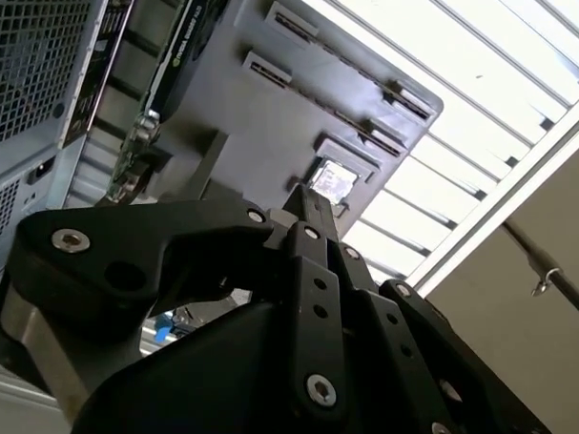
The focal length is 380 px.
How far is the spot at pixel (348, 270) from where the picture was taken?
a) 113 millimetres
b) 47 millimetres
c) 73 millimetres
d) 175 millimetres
a) 113 millimetres
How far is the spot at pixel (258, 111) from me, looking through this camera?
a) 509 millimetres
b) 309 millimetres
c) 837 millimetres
b) 309 millimetres
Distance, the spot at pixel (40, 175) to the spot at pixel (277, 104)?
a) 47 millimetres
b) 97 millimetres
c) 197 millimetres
c) 197 millimetres
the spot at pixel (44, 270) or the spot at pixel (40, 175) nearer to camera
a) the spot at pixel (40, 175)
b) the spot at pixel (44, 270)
b) the spot at pixel (44, 270)
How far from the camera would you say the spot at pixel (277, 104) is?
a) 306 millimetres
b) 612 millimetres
a) 306 millimetres
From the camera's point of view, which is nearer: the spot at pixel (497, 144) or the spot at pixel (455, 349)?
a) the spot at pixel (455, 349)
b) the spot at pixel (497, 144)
a) the spot at pixel (455, 349)
